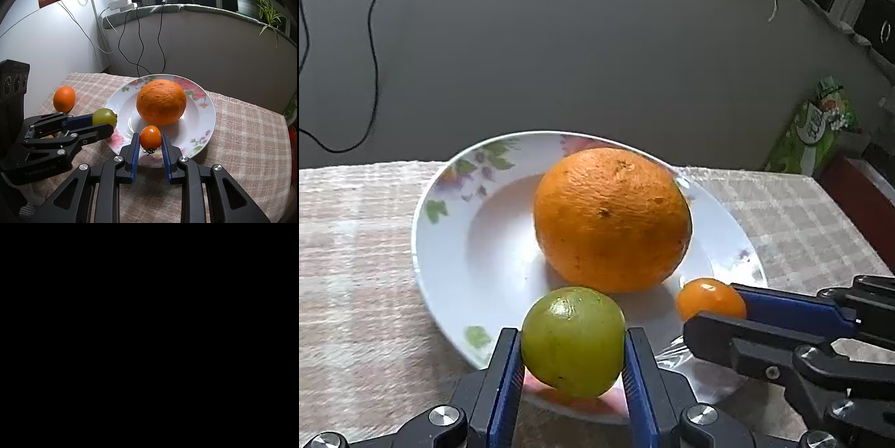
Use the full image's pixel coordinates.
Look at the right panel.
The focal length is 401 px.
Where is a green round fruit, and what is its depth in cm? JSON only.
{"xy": [573, 342], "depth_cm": 10.8}
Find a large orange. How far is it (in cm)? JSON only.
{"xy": [612, 219], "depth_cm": 15.9}
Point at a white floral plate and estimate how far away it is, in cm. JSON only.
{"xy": [458, 234], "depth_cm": 17.9}
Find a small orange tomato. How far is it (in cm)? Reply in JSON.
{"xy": [709, 300], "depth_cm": 14.7}
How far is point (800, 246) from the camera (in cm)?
29.4
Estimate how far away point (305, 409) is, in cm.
12.2
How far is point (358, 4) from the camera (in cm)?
35.4
